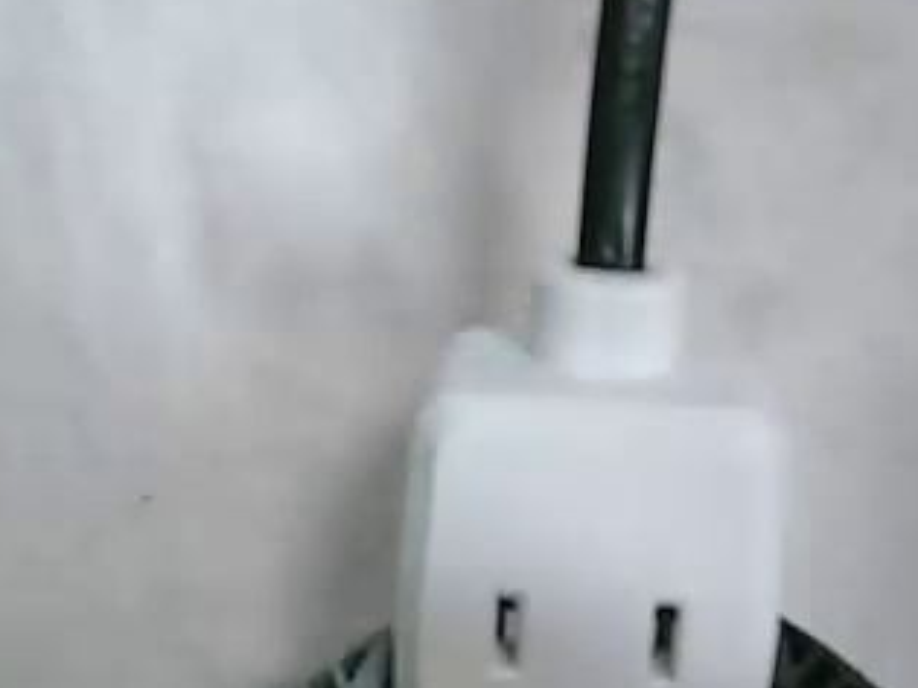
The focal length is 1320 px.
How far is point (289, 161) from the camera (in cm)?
11.2
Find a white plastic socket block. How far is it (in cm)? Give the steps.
Pixel: (593, 549)
Edges: (400, 584), (777, 614)
Span in the image = √((777 - 400)² + (614 - 584)²) = 378 px
True span ≈ 2.8 cm
Depth = focal length · true span / span in the image = 1320 · 2.8 / 378 = 9.8 cm
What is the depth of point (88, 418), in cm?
12.0
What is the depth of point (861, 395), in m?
0.111
